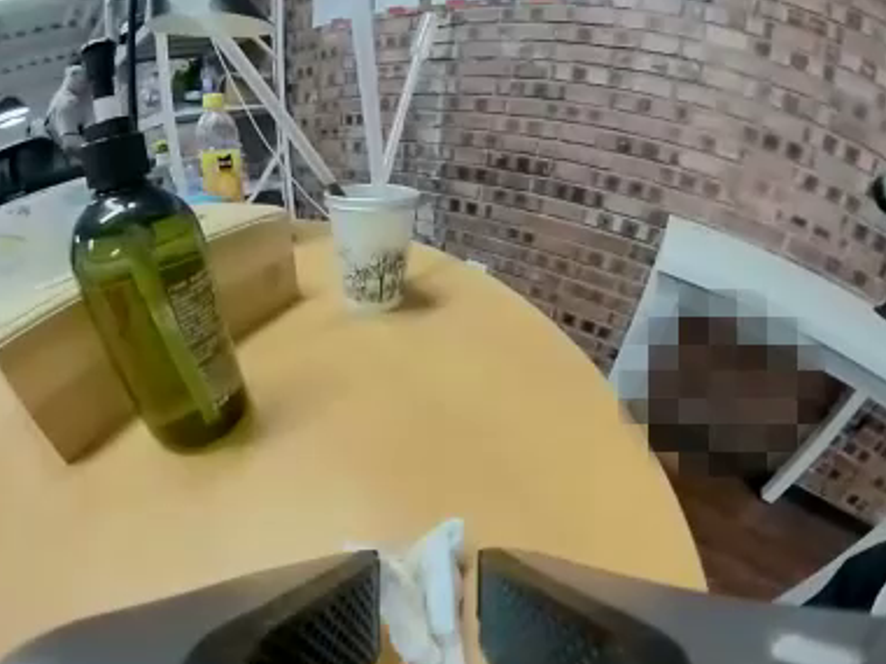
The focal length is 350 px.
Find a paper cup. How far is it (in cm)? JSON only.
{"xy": [371, 250], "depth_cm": 26.0}
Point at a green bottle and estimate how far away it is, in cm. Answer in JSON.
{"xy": [157, 318], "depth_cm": 12.9}
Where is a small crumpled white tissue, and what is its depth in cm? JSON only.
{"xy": [425, 609], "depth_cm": 11.3}
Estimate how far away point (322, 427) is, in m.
0.195
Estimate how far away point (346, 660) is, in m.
0.078
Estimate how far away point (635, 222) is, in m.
0.942
